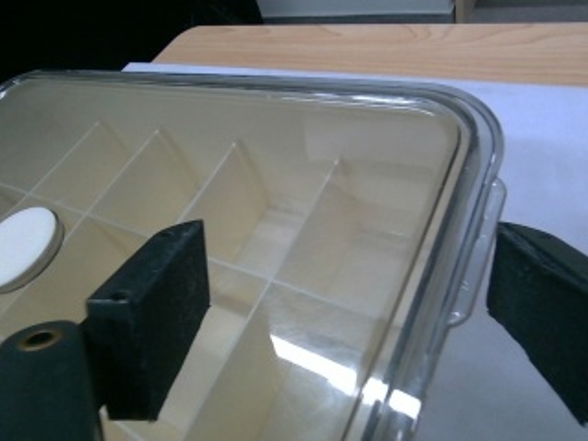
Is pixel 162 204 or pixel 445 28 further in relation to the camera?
pixel 445 28

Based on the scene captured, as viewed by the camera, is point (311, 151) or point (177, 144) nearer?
point (311, 151)

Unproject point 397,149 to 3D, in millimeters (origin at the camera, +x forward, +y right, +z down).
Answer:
(151, 40, -27)

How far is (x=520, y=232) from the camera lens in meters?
0.085

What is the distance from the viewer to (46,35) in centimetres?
107.1

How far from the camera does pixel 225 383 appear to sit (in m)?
0.134

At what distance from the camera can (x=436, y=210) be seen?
112 millimetres

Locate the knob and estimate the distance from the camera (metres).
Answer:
[13, 247], 0.148 metres

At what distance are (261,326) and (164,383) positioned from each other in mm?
72

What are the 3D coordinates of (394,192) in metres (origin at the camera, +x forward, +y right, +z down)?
(0.169, 0.043, -0.012)

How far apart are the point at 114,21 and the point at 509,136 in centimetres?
128.7

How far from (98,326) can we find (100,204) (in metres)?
0.157

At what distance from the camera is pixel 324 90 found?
155 millimetres

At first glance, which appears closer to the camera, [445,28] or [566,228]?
[566,228]

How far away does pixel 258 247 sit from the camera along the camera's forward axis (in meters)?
0.218

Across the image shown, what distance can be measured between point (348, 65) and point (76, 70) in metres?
0.196

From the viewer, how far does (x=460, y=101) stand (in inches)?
4.90

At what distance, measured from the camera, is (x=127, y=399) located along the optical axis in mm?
70
